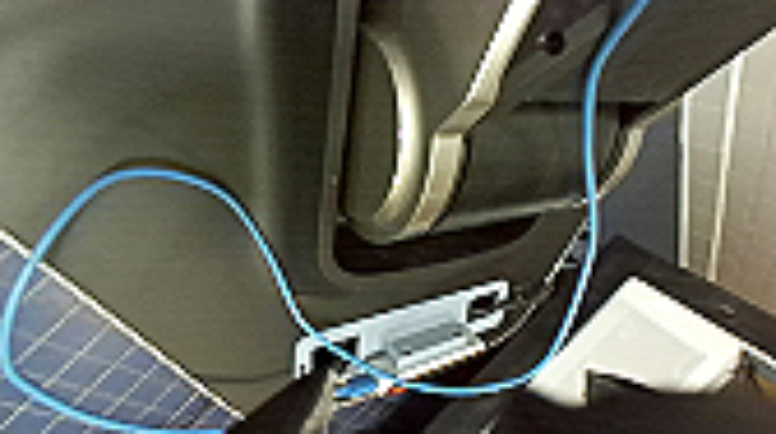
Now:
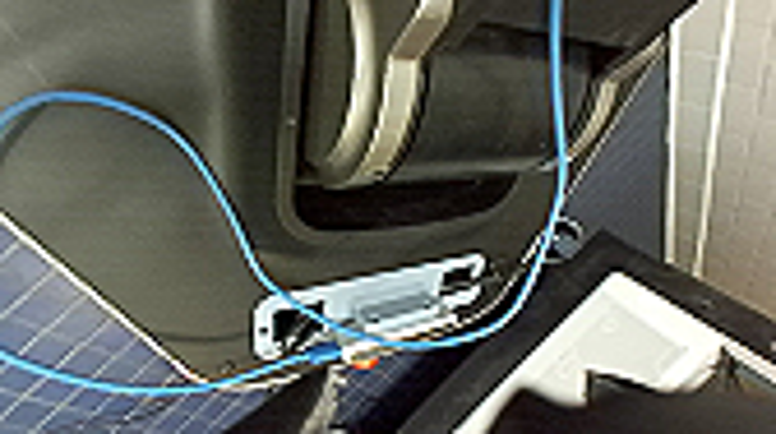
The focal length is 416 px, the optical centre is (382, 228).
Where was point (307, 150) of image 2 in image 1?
[348, 204]
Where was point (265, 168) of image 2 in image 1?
[306, 221]
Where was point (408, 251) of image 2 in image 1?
[437, 284]
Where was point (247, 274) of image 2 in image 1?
[285, 318]
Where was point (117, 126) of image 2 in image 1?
[169, 192]
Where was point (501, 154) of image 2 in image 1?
[534, 203]
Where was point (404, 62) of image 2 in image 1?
[449, 137]
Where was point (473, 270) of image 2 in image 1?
[497, 295]
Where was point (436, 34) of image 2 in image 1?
[482, 112]
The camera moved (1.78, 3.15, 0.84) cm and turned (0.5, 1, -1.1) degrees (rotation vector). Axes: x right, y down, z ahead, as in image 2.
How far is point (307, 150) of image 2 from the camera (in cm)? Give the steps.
Same point in image 1: (348, 204)
Lens distortion: small
With the camera's turn undone = (348, 204) rotated by (-0.5, -1, 1.1) degrees = (341, 207)
Disparity in y = 207 - 150 = 57 px
Pixels from centre = 207 - 228 = -21 px
Depth = (focal length × move down - pixels from centre × move ahead) / disparity = (416 × 3.15 - (-21) × 0.84) / 57 = (1310.4 - (-17.64)) / 57 = 1328.04 / 57 = 23.3 cm
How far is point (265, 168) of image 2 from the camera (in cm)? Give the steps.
Same point in image 1: (306, 221)
Lens distortion: small
With the camera's turn undone = (306, 221) rotated by (-0.5, -1, 1.1) degrees = (299, 223)
Disparity in y = 223 - 168 = 55 px
Pixels from centre = 223 - 228 = -5 px
Depth = (focal length × move down - pixels from centre × move ahead) / disparity = (416 × 3.15 - (-5) × 0.84) / 55 = (1310.4 - (-4.2)) / 55 = 1314.6 / 55 = 23.9 cm
